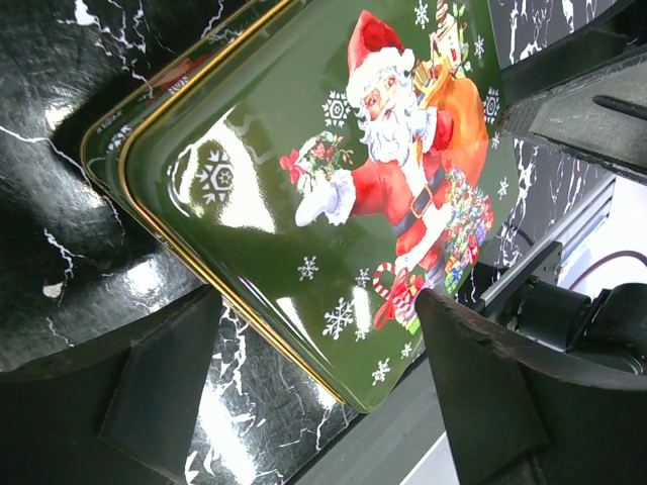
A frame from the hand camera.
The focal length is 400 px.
**Which of these is closer to the viewer: the spot at [607, 138] or the spot at [106, 88]?**
the spot at [106, 88]

**Which one is more distant from the lens: the spot at [502, 289] or the Santa lid at [304, 152]?**
the spot at [502, 289]

**ok so the spot at [98, 217] and the spot at [316, 468], which one is further away from the camera in this shot**
the spot at [316, 468]

**What's the 3D distance the Santa lid at [304, 152] to the spot at [502, 289]? No need to be exact.**
about 14 inches

**depth check: the spot at [590, 233] vs the spot at [614, 26], which is farther**
the spot at [590, 233]

**In the actual world, the spot at [607, 138] is how far from the spot at [98, 217]? No need to be exact.**
about 8 inches

